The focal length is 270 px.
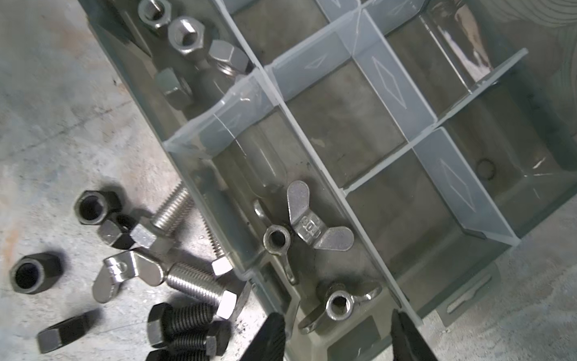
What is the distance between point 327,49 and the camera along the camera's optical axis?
0.528 ft

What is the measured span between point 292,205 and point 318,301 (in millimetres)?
64

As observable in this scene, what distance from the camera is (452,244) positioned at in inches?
6.89

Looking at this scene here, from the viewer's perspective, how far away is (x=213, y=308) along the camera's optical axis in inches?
7.49

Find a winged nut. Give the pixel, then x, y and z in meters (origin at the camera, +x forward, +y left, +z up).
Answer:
(338, 305), at (0.177, -0.033, -0.075)

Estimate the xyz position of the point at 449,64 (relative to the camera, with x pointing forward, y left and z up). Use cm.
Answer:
(18.5, -12.0, 8.1)

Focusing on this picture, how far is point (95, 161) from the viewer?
213 millimetres

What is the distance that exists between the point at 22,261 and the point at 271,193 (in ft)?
0.51

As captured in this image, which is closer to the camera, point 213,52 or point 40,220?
point 213,52

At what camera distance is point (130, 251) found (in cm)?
19.0

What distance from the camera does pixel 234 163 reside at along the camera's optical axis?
0.20 meters

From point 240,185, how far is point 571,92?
256mm

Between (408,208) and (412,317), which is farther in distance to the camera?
(408,208)

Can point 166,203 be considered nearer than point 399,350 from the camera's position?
No

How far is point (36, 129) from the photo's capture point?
218mm

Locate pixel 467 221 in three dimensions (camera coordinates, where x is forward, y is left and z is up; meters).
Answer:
(0.166, -0.119, -0.025)

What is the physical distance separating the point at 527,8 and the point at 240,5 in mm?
220

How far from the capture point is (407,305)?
0.426ft
